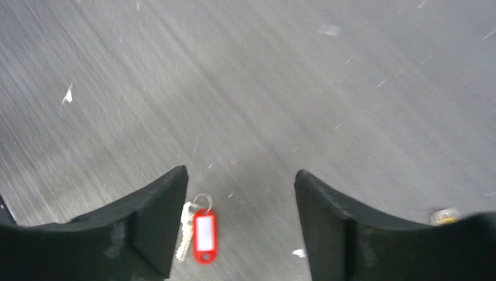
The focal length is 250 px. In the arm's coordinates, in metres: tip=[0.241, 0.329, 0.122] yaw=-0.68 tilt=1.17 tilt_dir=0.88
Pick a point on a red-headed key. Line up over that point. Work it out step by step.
Red-headed key: at (203, 219)
Going straight down, the gripper lands at: (239, 192)
Offset right in the picture ≈ -0.033 m
Offset up in the picture ≈ -0.025 m
Picture right, in the arm's axes = (cos(yaw), sin(yaw)) = (cos(-0.68), sin(-0.68)) = (0.778, -0.629)
Picture up, in the arm's axes = (-sin(yaw), cos(yaw)) = (0.629, 0.778)
Move = offset right · picture right + offset up · picture up = -0.033 · (0.778, -0.629) + (-0.025) · (0.629, 0.778) = (-0.041, 0.001) m
New position = tip + move = (0.241, 0.329) + (-0.041, 0.001) = (0.200, 0.330) m
Distance to move = √((-0.041)² + 0.001²) = 0.041 m
Lined up already (within 0.02 m)? 0.041 ≥ 0.02, so no
